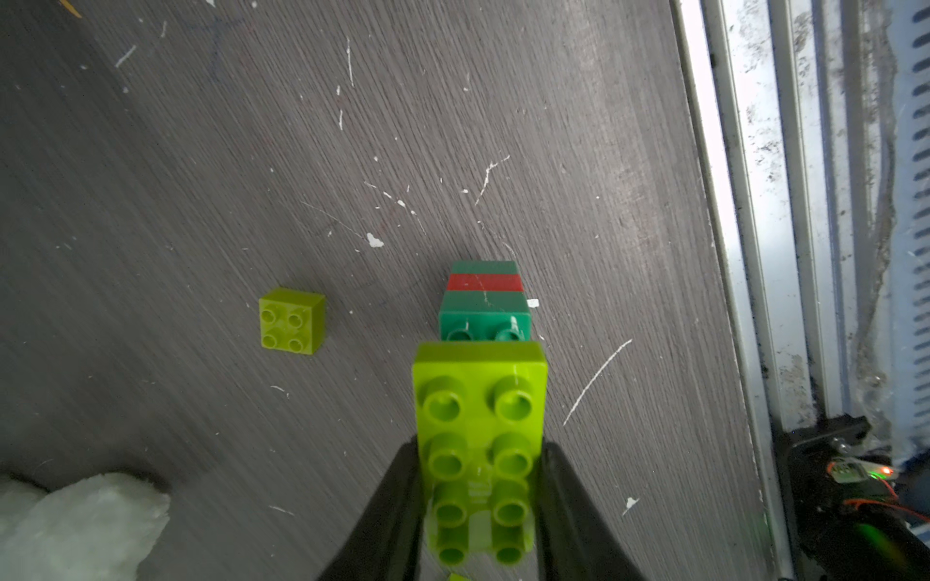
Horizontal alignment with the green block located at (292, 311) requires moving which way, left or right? Left
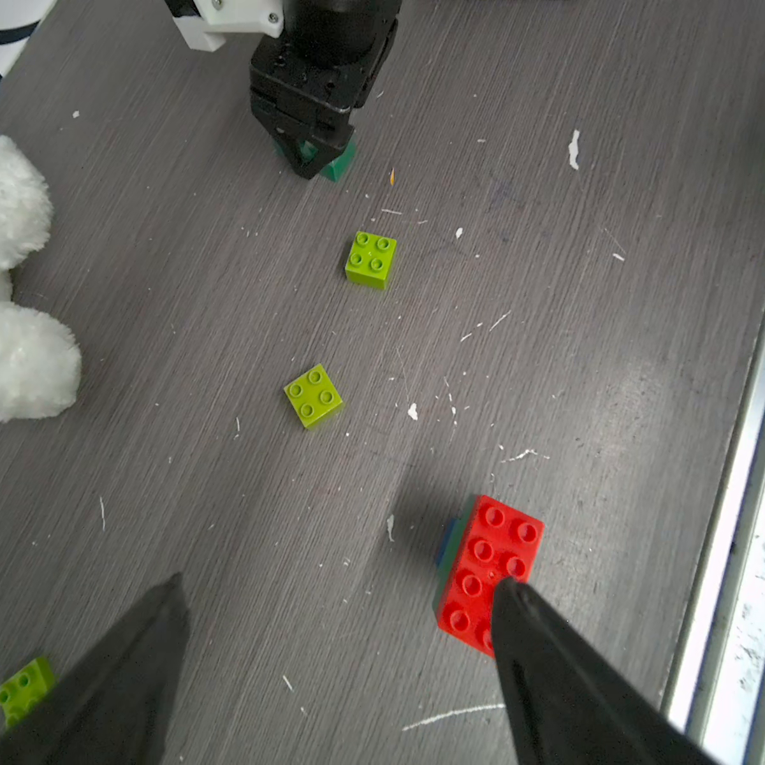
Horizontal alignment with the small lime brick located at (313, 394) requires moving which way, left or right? Left
